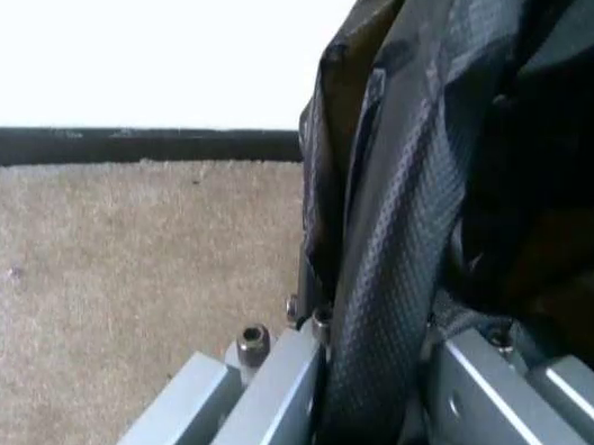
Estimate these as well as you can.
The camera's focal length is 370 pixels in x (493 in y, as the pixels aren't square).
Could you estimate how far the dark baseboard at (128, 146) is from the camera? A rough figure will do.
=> around 54 cm
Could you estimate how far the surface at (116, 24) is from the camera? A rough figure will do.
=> around 41 cm
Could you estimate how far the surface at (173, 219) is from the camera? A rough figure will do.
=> around 54 cm
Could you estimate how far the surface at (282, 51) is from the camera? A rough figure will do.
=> around 46 cm
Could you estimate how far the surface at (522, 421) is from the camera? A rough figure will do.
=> around 6 cm
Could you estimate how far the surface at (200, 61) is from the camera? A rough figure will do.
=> around 46 cm
